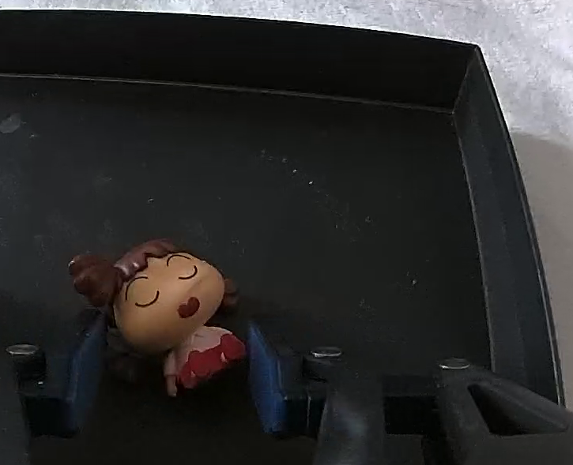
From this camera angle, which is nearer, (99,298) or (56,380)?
(56,380)

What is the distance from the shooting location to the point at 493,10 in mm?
321

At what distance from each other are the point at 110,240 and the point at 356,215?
0.085 meters

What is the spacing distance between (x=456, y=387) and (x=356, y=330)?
90mm

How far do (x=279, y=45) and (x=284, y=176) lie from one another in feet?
0.181

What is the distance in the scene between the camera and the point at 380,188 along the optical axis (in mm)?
215

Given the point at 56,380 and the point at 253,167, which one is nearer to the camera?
the point at 56,380

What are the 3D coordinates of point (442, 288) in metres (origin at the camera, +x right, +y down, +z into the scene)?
(0.052, 0.019, 0.190)

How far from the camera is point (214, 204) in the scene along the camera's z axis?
0.204 m

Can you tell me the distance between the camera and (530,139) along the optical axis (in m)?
0.247

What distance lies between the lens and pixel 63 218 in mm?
193

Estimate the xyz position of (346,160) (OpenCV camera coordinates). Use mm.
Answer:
(23, -27, 222)

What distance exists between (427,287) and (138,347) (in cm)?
10.0

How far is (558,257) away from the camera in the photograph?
0.204 metres

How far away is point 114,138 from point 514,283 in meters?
0.153

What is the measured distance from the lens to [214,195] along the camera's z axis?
0.675 feet

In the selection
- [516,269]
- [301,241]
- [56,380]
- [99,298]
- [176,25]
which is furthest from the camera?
[176,25]

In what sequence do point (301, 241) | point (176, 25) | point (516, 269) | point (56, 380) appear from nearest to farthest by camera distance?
point (56, 380) → point (516, 269) → point (301, 241) → point (176, 25)

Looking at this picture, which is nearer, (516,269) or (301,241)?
(516,269)

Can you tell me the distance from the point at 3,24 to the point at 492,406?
9.11 inches

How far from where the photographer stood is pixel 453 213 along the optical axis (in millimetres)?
211

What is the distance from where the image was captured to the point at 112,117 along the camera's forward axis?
225 millimetres

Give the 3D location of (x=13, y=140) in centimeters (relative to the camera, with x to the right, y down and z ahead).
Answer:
(-10.7, -3.6, 21.3)
